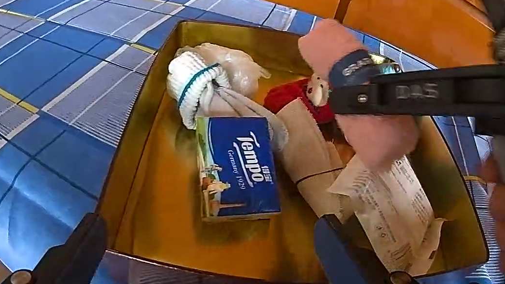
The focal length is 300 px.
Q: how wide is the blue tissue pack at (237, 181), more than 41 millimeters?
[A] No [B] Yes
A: B
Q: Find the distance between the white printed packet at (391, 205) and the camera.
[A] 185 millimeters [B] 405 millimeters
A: A
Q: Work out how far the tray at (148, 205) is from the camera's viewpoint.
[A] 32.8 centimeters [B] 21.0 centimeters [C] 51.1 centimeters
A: B
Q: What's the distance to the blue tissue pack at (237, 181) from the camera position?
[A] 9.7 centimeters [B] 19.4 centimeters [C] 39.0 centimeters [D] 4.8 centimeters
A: B
